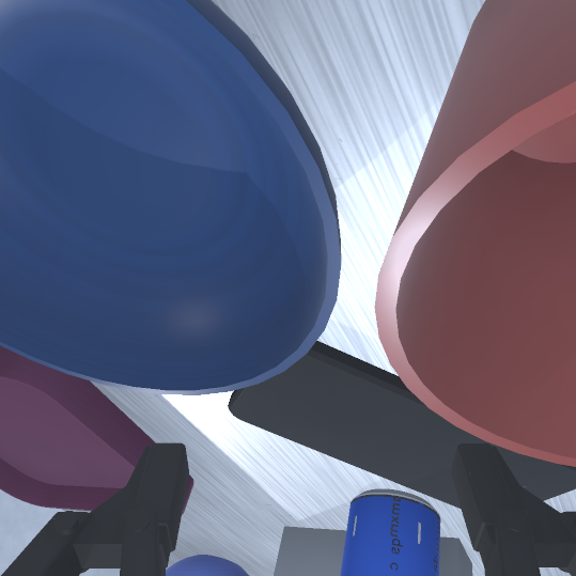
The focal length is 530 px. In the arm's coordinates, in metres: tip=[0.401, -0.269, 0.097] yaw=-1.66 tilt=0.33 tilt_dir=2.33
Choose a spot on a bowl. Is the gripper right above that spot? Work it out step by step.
Bowl: pixel (117, 191)
Spot straight below the gripper: (358, 261)
Gap right in the image ≈ -0.081 m
Gap up in the image ≈ 0.018 m
Image right, in the arm's axes = (cos(yaw), sin(yaw)) = (cos(-1.66), sin(-1.66)) = (-0.089, -0.996)
Image up, in the arm's axes = (-sin(yaw), cos(yaw)) = (0.996, -0.089)
Move = gap right · image right + gap up · image up = -0.081 · (-0.089, -0.996) + 0.018 · (0.996, -0.089) = (0.025, 0.079) m
Target = tip + move = (0.401, -0.269) + (0.025, 0.079) = (0.426, -0.190) m
Length of the move = √(0.025² + 0.079²) = 0.083 m
Lined up (within 0.02 m)? 0.083 ≥ 0.02, so no
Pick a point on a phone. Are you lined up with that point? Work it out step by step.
Phone: pixel (378, 425)
Spot straight below the gripper: (358, 261)
Gap right in the image ≈ 0.020 m
Gap up in the image ≈ -0.092 m
Image right, in the arm's axes = (cos(yaw), sin(yaw)) = (cos(-1.66), sin(-1.66)) = (-0.089, -0.996)
Image up, in the arm's axes = (-sin(yaw), cos(yaw)) = (0.996, -0.089)
Move = gap right · image right + gap up · image up = 0.020 · (-0.089, -0.996) + (-0.092) · (0.996, -0.089) = (-0.093, -0.012) m
Target = tip + move = (0.401, -0.269) + (-0.093, -0.012) = (0.308, -0.281) m
Length of the move = √((-0.093)² + (-0.012)²) = 0.094 m
Lined up (within 0.02 m)? 0.094 ≥ 0.02, so no
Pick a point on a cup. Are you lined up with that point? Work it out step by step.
Cup: pixel (548, 238)
Spot straight below the gripper: (358, 261)
Gap right in the image ≈ 0.043 m
Gap up in the image ≈ 0.046 m
Image right, in the arm's axes = (cos(yaw), sin(yaw)) = (cos(-1.66), sin(-1.66)) = (-0.089, -0.996)
Image up, in the arm's axes = (-sin(yaw), cos(yaw)) = (0.996, -0.089)
Move = gap right · image right + gap up · image up = 0.043 · (-0.089, -0.996) + 0.046 · (0.996, -0.089) = (0.042, -0.047) m
Target = tip + move = (0.401, -0.269) + (0.042, -0.047) = (0.443, -0.316) m
Length of the move = √(0.042² + (-0.047)²) = 0.063 m
Lined up (within 0.02 m)? 0.063 ≥ 0.02, so no
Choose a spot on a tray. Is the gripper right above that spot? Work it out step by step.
Tray: pixel (25, 426)
Spot straight below the gripper: (358, 261)
Gap right in the image ≈ -0.199 m
Gap up in the image ≈ -0.193 m
Image right, in the arm's axes = (cos(yaw), sin(yaw)) = (cos(-1.66), sin(-1.66)) = (-0.089, -0.996)
Image up, in the arm's axes = (-sin(yaw), cos(yaw)) = (0.996, -0.089)
Move = gap right · image right + gap up · image up = -0.199 · (-0.089, -0.996) + (-0.193) · (0.996, -0.089) = (-0.175, 0.215) m
Target = tip + move = (0.401, -0.269) + (-0.175, 0.215) = (0.226, -0.054) m
Length of the move = √((-0.175)² + 0.215²) = 0.277 m
Lined up (within 0.02 m)? 0.277 ≥ 0.02, so no
